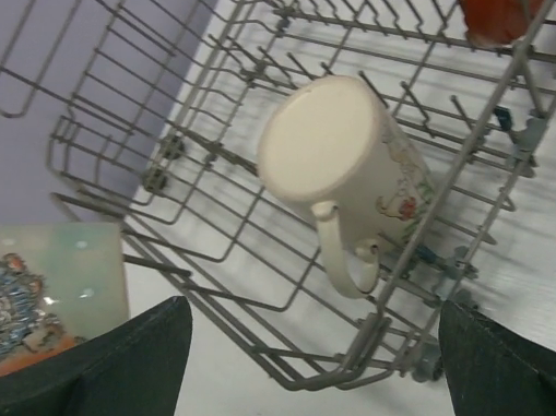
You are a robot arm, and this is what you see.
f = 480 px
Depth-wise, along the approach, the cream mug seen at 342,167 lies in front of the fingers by 16.1 cm.
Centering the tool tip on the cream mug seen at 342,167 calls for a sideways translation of 1.5 cm to the right.
